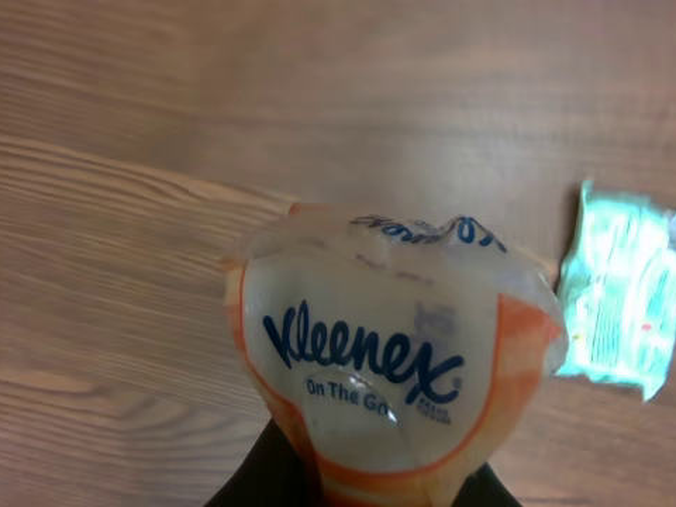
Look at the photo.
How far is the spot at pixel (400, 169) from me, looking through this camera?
11.8 inches

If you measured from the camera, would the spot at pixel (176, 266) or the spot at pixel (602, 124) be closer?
the spot at pixel (602, 124)

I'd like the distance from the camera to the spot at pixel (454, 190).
11.7 inches

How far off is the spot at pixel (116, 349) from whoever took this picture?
13.3 inches

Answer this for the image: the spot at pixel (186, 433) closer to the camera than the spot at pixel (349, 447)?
nope

